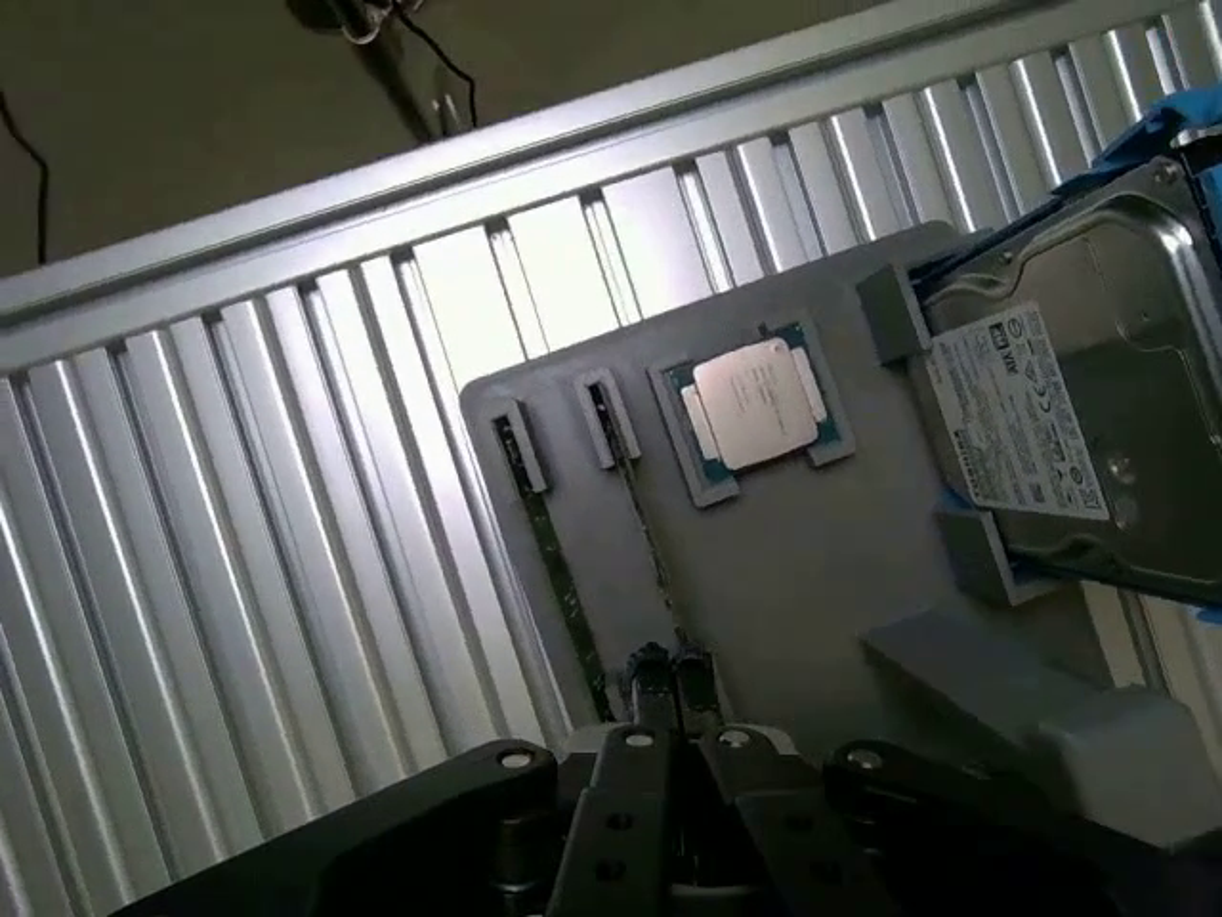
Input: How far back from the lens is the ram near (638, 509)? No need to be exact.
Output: approx. 29 cm
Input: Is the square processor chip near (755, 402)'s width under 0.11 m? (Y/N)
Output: Y
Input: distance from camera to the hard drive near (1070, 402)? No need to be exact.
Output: approx. 20 cm
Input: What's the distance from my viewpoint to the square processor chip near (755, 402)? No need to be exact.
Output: approx. 28 cm
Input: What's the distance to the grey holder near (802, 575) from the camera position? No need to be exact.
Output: approx. 29 cm
